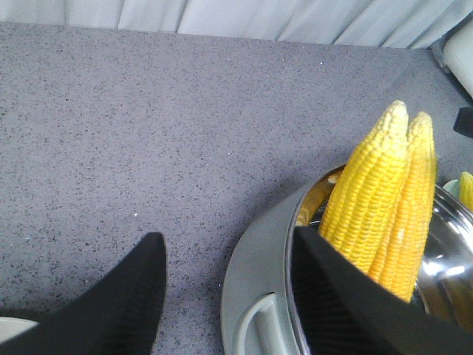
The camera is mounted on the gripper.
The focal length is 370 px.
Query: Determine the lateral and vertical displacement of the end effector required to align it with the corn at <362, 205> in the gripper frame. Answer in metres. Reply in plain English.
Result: The sideways and vertical offset from the gripper's axis to the corn at <362, 205> is 0.099 metres right and 0.055 metres down.
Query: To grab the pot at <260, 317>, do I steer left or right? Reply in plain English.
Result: To center on the pot at <260, 317>, the arm must translate right.
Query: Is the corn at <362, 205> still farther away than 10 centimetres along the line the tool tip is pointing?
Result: Yes.
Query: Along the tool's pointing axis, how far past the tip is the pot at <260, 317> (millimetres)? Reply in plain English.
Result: The axial distance from the jaws to the pot at <260, 317> is 89 millimetres.
